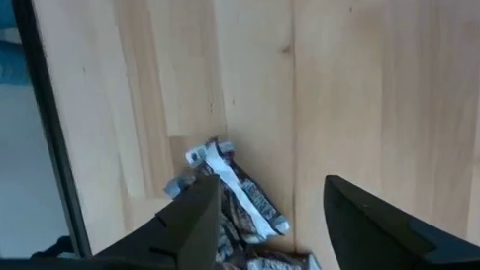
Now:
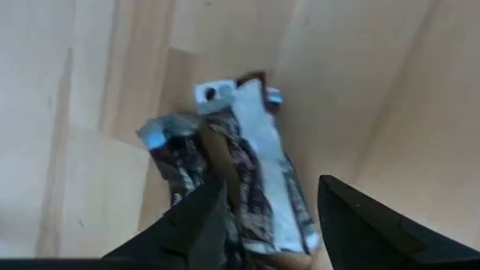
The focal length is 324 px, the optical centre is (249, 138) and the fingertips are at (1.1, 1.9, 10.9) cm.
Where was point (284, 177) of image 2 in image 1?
[247, 191]
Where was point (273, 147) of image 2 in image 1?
[234, 176]
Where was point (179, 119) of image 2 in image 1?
[185, 175]
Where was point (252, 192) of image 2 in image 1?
[235, 205]
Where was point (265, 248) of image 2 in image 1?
[258, 239]
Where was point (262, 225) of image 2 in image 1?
[248, 224]
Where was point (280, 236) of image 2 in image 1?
[260, 227]
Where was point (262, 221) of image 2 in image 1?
[247, 221]
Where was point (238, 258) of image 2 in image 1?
[241, 248]
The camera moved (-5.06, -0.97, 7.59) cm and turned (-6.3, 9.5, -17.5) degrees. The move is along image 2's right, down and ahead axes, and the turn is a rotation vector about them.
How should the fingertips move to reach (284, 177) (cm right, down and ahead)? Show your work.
Same point in image 1: (247, 191)
Lens distortion: small
Corrected for the turn = (247, 191) rotated by (6.3, -9.5, 17.5) degrees = (183, 145)
Parallax in x = 183 - 284 = -101 px
Pixels from centre = 183 - 249 = -66 px
Depth = (focal length × move right - pixels from centre × move ahead) / parallax = (324 × (-5.06) - (-66) × 7.59) / (-101) = (-1639.44 - (-500.94)) / (-101) = -1138.5 / (-101) = 11.3 cm
Right of the camera = (x - centre x) × depth / focal length = (284 - 249) × 11.3 / 324 = 1.2 cm
Down from the camera = (y - centre y) × depth / focal length = (177 - 138) × 11.3 / 324 = 1.4 cm
Offset = (right, down, depth) - fingertips = (1.2, 1.4, 11.3) - (1.1, 1.9, 10.9) = (0.1, -0.5, 0.4) cm
Would closing now pinch that exact spot? maybe
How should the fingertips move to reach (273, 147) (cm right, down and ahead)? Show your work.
Same point in image 1: (234, 176)
Lens distortion: small
Corrected for the turn = (234, 176) rotated by (6.3, -9.5, 17.5) degrees = (175, 127)
Parallax in x = 175 - 273 = -98 px
Pixels from centre = 175 - 249 = -74 px
Depth = (focal length × move right - pixels from centre × move ahead) / parallax = (324 × (-5.06) - (-74) × 7.59) / (-98) = (-1639.44 - (-561.66)) / (-98) = -1077.78 / (-98) = 11.0 cm
Right of the camera = (x - centre x) × depth / focal length = (273 - 249) × 11.0 / 324 = 0.8 cm
Down from the camera = (y - centre y) × depth / focal length = (147 - 138) × 11.0 / 324 = 0.3 cm
Offset = (right, down, depth) - fingertips = (0.8, 0.3, 11.0) - (1.1, 1.9, 10.9) = (-0.3, -1.6, 0.1) cm
Would closing now pinch that exact spot? maybe
